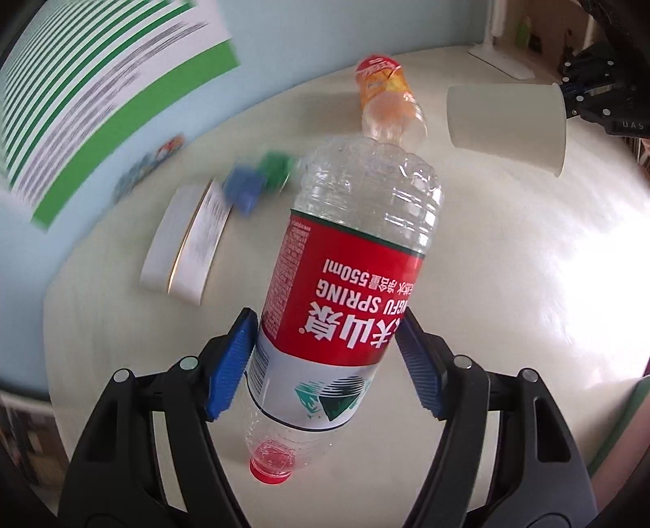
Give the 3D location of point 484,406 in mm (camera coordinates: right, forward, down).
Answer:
(46, 54, 43)

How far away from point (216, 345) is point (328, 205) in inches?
2.69

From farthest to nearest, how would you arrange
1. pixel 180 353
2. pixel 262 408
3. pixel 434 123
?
1. pixel 434 123
2. pixel 180 353
3. pixel 262 408

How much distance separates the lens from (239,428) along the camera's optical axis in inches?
8.75

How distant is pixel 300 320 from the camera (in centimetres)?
9.3

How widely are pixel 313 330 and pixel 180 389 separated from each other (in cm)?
5.3

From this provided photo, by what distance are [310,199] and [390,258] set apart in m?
0.04

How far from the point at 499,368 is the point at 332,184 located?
0.28m

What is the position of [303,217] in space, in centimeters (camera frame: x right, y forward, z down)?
(-0.9, 9.3, -1.7)

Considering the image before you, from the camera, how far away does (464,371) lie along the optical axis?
0.07 metres

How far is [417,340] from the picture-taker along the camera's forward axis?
92 mm

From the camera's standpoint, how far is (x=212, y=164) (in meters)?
0.35

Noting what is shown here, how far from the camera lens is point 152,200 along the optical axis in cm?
34.2

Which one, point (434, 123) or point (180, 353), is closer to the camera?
point (180, 353)

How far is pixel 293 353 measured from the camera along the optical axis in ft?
0.31

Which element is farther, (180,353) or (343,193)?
(180,353)

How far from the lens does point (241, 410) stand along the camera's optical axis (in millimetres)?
226
